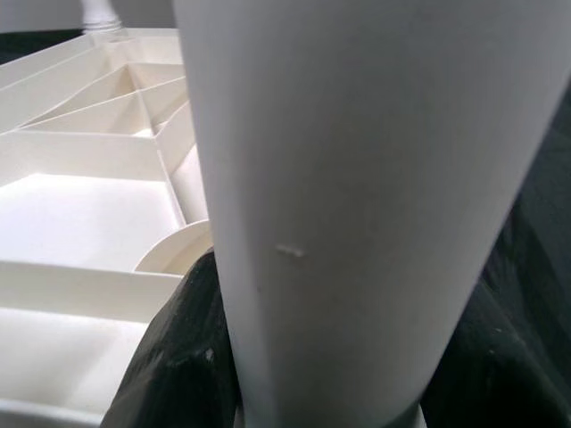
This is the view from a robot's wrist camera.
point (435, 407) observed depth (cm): 6.1
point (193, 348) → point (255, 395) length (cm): 1.6
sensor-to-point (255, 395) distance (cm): 6.3
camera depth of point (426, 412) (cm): 6.3
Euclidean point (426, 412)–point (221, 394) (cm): 3.6
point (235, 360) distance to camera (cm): 6.3
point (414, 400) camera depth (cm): 6.1
